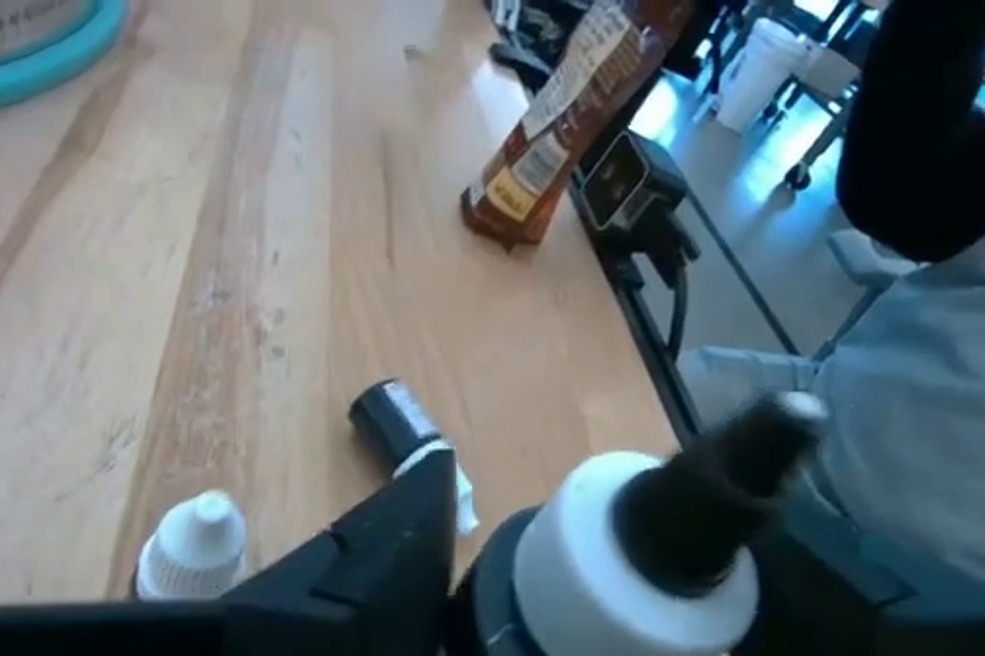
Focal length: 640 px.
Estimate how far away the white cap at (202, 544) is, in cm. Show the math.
True span ~ 1.8 cm
Edge pixels: (145, 544), (243, 544)
Span in pixels = 243 - 145 = 98 px
Distance = focal length * true span / span in pixels = 640 * 1.8 / 98 = 11.8 cm
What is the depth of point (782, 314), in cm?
212.4
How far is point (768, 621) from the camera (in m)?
0.08
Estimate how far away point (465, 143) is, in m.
0.37
